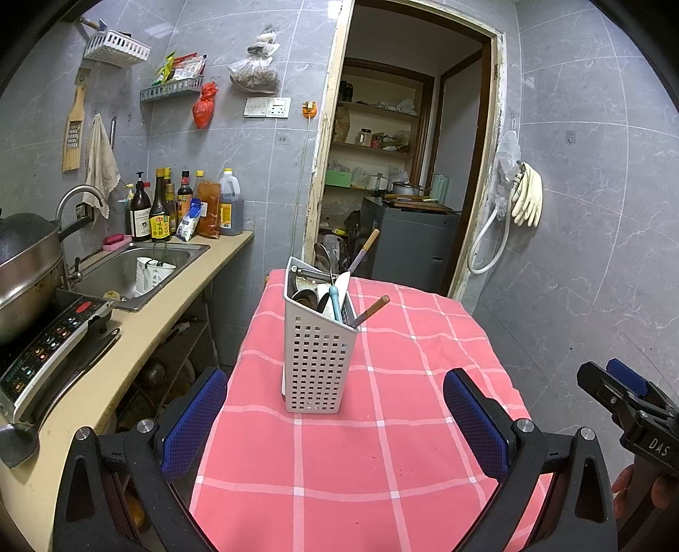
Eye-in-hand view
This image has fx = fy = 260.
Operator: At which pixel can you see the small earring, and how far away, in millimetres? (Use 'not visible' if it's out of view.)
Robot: not visible
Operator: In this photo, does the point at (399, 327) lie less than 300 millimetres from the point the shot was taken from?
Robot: nope
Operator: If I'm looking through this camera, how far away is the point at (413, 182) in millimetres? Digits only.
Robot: 2001
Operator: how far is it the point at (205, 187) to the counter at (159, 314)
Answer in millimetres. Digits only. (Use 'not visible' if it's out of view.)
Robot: 576
